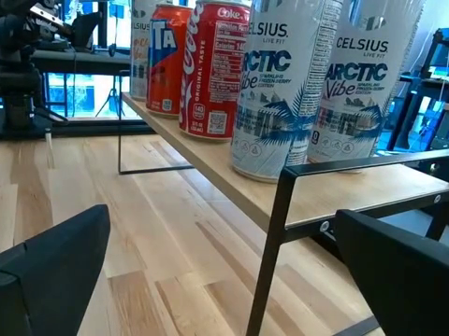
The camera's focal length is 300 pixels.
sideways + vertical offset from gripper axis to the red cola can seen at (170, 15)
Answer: Move 4.3 cm to the left and 9.5 cm up.
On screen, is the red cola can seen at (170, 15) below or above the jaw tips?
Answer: In the picture, the red cola can seen at (170, 15) is above the jaw tips.
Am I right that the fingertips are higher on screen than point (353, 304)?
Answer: Yes.
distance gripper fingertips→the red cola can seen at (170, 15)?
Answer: 28.3 cm in a straight line.
